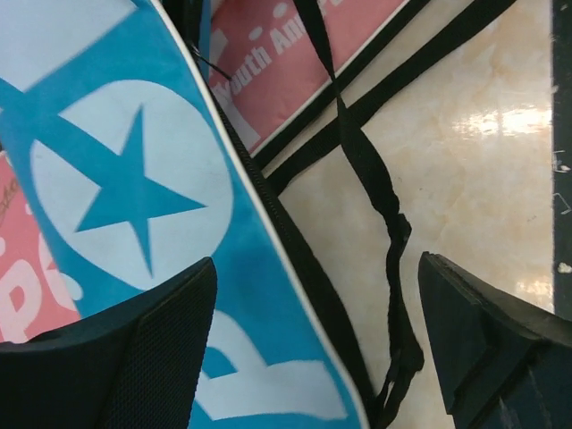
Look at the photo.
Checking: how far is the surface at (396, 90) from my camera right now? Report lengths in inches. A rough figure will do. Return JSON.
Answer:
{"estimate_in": 10}
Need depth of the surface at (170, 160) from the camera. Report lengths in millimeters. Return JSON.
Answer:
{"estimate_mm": 183}
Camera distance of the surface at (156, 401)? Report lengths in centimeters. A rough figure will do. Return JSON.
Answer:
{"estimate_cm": 10}
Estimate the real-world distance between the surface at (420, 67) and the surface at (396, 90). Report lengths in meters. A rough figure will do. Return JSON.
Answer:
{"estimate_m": 0.02}
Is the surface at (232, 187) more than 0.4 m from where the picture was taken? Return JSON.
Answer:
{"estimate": false}
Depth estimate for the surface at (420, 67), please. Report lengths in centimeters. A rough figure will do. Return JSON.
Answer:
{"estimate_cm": 26}
